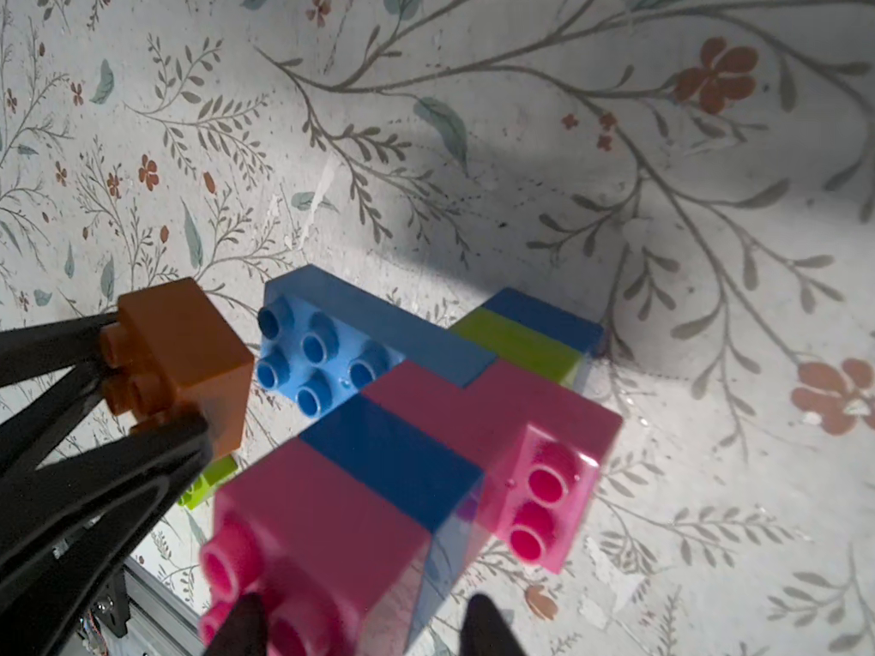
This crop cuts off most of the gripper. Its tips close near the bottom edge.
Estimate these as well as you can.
left/right distance from the fingertips to the orange brick @ [181, 358] Answer: Left by 1.7 in.
By how much, and which way, is the lime-green brick @ [495, 334] off to the side of the gripper? Answer: Right by 1.3 in.
From the camera, how far is the lime-green brick @ [495, 334]? Answer: ~6.2 in.
How far left/right, up/down and in/out from the fingertips is the pink end brick @ [512, 423]? Answer: Right by 1.1 in, up by 0.4 in, forward by 1.4 in.
Along the approach vector, what's the offset from the TCP to the orange brick @ [181, 358]? Answer: ~1.8 in.
